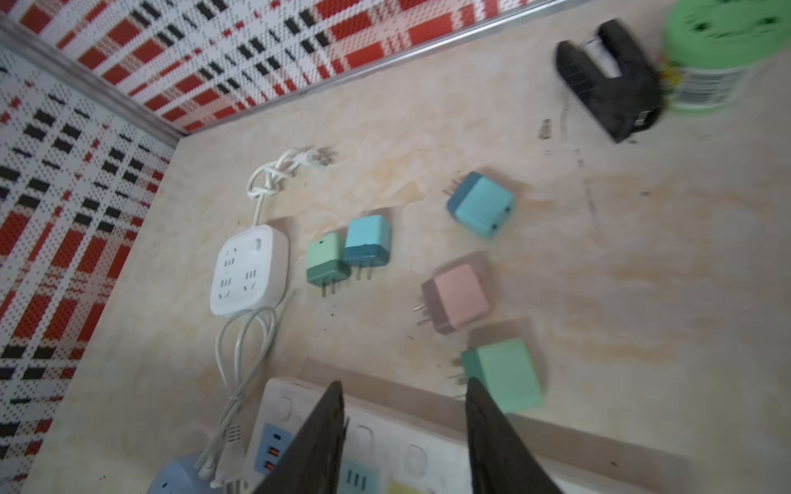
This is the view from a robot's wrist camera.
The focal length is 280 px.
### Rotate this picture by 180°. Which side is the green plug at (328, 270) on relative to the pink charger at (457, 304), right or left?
Right.

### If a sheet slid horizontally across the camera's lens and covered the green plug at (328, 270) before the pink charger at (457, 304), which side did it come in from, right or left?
Left.

